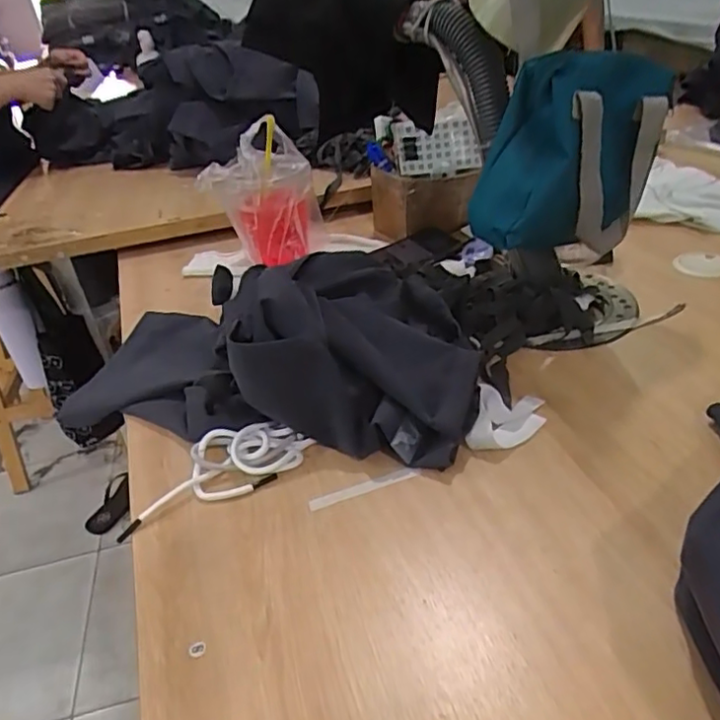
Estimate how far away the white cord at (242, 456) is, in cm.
54.2
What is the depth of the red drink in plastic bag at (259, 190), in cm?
86.5
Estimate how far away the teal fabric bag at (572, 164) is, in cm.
57.3
